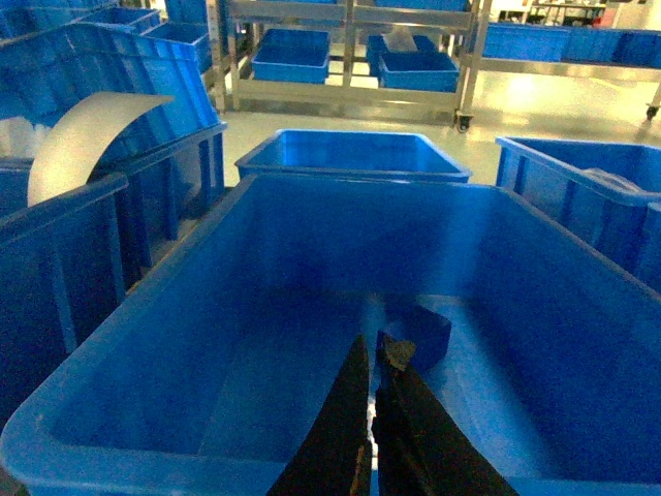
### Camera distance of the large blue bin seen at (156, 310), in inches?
9 in

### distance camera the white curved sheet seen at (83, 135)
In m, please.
0.45 m

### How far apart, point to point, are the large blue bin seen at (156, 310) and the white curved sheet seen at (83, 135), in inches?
13 in

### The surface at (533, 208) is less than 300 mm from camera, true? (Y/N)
N

